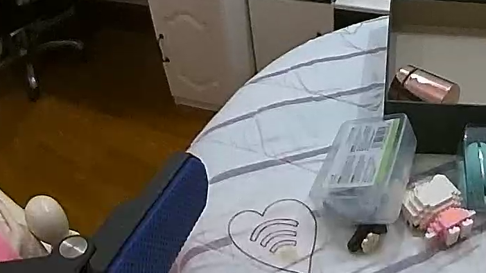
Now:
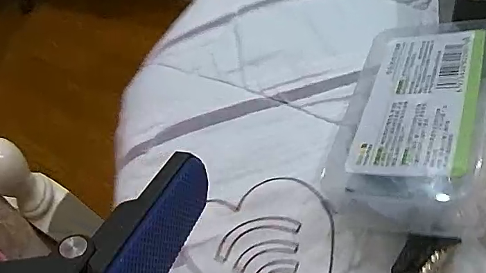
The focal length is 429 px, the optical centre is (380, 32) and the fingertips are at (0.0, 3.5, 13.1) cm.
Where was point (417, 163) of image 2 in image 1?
[358, 181]
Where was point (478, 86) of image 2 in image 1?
[392, 146]
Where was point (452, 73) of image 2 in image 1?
[380, 140]
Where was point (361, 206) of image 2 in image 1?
[332, 210]
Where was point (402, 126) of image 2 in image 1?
[352, 165]
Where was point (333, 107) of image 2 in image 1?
[316, 165]
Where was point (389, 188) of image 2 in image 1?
[347, 201]
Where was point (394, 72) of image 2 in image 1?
[350, 141]
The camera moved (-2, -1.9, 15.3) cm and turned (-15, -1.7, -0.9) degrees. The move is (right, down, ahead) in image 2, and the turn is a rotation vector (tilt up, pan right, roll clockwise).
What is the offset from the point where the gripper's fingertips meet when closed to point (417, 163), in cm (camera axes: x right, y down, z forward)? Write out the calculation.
Same point in image 1: (358, 181)
Lens distortion: small
Without the rotation = (358, 181) rotated by (15, 1.7, 0.9) degrees = (370, 63)
Parallax in y = 63 − 163 = -100 px
Pixels from centre = 63 − 32 = 31 px
Depth = (focal length × move down − pixels from centre × move ahead) ÷ parallax = (429 × (-1.9) − 31 × 15.3) ÷ (-100) = (-815.1 − 474.3) ÷ (-100) = -1289.4 ÷ (-100) = 12.9 cm
Right of the camera ≈ 1.1 cm
Down from the camera ≈ 4.1 cm
Offset = (right, down, depth) − fingertips = (1.1, 4.1, 12.9) − (0.0, 3.5, 13.1) = (1.1, 0.6, -0.2) cm
Between the fingers? yes
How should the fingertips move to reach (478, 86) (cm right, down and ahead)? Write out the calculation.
Same point in image 1: (392, 146)
Lens distortion: small
Without the rotation = (392, 146) rotated by (15, 1.7, 0.9) degrees = (403, 31)
Parallax in x = 403 − 478 = -75 px
Pixels from centre = 403 − 380 = 23 px
Depth = (focal length × move right − pixels from centre × move ahead) ÷ parallax = (429 × (-2) − 23 × 15.3) ÷ (-75) = (-858 − 351.9) ÷ (-75) = -1209.9 ÷ (-75) = 16.1 cm
Right of the camera = (x − centre x) × depth ÷ focal length = (478 − 380) × 16.1 ÷ 429 = 3.7 cm
Down from the camera = (y − centre y) × depth ÷ focal length = (86 − 32) × 16.1 ÷ 429 = 2.0 cm
Offset = (right, down, depth) − fingertips = (3.7, 2.0, 16.1) − (0.0, 3.5, 13.1) = (3.7, -1.5, 3.0) cm
Between the fingers? no
